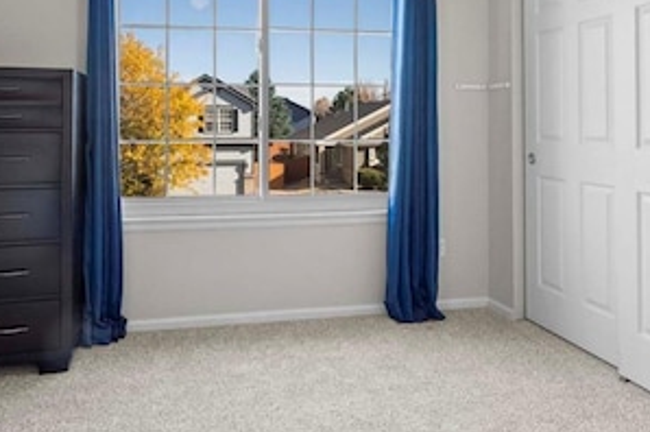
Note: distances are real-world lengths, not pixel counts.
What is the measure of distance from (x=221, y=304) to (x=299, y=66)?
57.5 inches

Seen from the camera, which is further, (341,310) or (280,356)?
(341,310)

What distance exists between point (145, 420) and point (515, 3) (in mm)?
2945

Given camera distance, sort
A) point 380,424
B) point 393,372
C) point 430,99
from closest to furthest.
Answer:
1. point 380,424
2. point 393,372
3. point 430,99

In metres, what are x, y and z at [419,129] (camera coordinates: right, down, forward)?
(0.55, -0.52, 3.83)

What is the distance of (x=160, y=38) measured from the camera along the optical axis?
358 cm

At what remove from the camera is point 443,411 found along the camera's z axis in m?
2.78

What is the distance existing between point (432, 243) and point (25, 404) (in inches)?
91.2

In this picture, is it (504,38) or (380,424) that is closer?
(380,424)

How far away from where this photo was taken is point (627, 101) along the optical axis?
116 inches

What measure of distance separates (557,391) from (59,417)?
6.76ft

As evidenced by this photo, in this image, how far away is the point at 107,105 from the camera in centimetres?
334

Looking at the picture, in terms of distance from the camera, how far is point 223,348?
3.45 meters

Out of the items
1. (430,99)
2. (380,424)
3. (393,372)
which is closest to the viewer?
(380,424)

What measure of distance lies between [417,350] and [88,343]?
169cm

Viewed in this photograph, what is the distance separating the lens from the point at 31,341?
300 cm

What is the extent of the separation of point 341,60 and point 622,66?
1.58 metres

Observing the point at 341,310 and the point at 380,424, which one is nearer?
the point at 380,424

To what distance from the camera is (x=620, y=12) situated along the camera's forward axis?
9.65ft

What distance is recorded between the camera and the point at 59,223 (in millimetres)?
3003

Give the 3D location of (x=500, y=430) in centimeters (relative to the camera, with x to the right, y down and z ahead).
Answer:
(64, 78, 262)

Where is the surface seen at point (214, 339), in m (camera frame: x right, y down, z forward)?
(-0.60, 0.64, 3.58)

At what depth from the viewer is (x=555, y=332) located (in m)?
3.75
